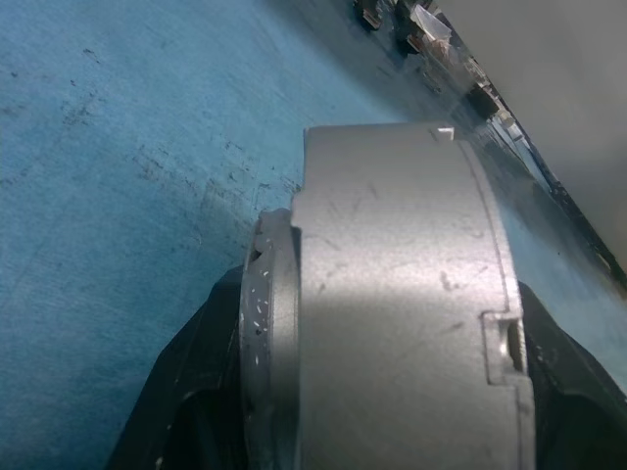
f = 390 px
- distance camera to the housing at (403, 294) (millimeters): 60
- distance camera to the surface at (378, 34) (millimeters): 439
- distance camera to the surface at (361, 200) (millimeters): 66
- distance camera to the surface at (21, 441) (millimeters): 72
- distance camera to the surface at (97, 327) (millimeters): 90
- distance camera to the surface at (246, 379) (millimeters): 66
